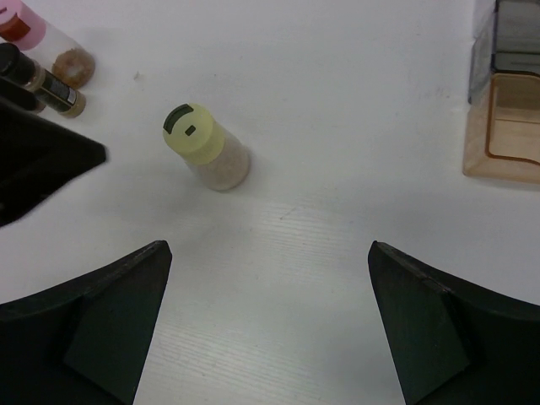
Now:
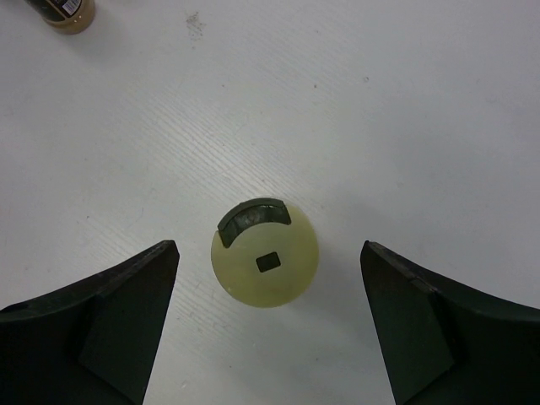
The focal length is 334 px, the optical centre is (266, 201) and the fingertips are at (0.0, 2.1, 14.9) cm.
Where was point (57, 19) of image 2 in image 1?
[65, 110]
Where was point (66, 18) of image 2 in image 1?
[71, 106]
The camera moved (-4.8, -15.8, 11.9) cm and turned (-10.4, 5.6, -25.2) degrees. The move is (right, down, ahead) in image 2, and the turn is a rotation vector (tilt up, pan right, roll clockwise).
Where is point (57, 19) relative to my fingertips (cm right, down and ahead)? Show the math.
Same point in image 1: (65, 110)
Lens distortion: small
Without the rotation = (65, 110) rotated by (10.4, -5.6, 25.2) degrees = (79, -67)
Disparity in y = -67 - 19 = -86 px
Pixels from centre = -67 - 201 = -268 px
Depth = (focal length · move down - pixels from centre · move ahead) / disparity = (334 · (-15.8) - (-268) · 11.9) / (-86) = (-5277.2 - (-3189.2)) / (-86) = -2088 / (-86) = 24.3 cm
Right of the camera ≈ -15.5 cm
Down from the camera ≈ -13.4 cm
From the fingertips = (right, down, depth) - fingertips = (-15.5, -13.4, 24.3) - (0.0, 2.1, 14.9) = (-15.5, -15.5, 9.4) cm
Between the fingers? no
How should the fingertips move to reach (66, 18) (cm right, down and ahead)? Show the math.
Same point in image 1: (71, 106)
Lens distortion: small
Without the rotation = (71, 106) rotated by (10.4, -5.6, 25.2) degrees = (88, -68)
Disparity in y = -68 - 18 = -86 px
Pixels from centre = -68 - 201 = -269 px
Depth = (focal length · move down - pixels from centre · move ahead) / disparity = (334 · (-15.8) - (-269) · 11.9) / (-86) = (-5277.2 - (-3201.1)) / (-86) = -2076.1 / (-86) = 24.1 cm
Right of the camera ≈ -14.7 cm
Down from the camera ≈ -13.4 cm
From the fingertips = (right, down, depth) - fingertips = (-14.7, -13.4, 24.1) - (0.0, 2.1, 14.9) = (-14.7, -15.5, 9.2) cm
Between the fingers? no
